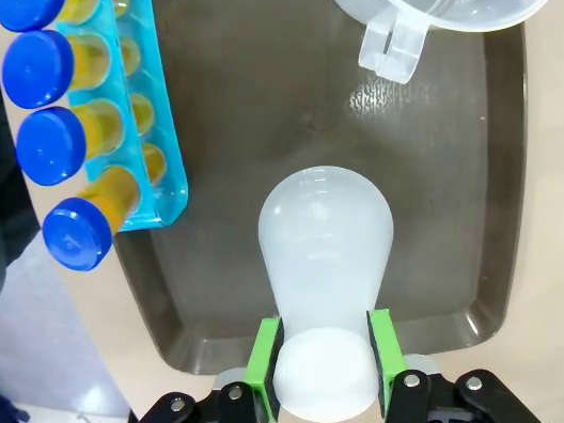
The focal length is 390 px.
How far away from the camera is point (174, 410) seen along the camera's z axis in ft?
0.312

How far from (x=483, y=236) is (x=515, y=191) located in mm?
51

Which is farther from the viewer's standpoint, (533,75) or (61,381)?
(61,381)

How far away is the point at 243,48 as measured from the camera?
0.229 m

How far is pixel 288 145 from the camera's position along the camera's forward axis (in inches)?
9.95

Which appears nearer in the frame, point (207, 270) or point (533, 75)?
point (533, 75)

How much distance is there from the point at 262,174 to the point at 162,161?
67 mm

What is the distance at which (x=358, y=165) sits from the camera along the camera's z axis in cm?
25.5

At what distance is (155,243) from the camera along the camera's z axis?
0.286 m

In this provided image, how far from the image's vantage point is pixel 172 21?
0.223 metres

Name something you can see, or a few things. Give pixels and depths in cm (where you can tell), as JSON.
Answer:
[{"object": "blue rack", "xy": [155, 141], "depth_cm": 23.4}, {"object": "dark tray", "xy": [256, 75], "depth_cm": 23.5}, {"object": "clear measuring cup", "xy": [445, 13]}, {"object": "white translucent conical flask", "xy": [324, 241], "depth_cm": 17.9}]

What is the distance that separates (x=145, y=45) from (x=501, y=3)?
0.199 meters

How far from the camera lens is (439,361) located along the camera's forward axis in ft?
1.074

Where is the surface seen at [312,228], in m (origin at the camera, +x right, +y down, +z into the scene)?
(0.015, 0.008, 0.187)

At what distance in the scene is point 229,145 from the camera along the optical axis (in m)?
0.254

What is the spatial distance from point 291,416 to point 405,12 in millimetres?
377

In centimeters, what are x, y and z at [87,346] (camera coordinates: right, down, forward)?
(-92.7, 62.6, 159.7)

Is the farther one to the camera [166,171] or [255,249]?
[255,249]
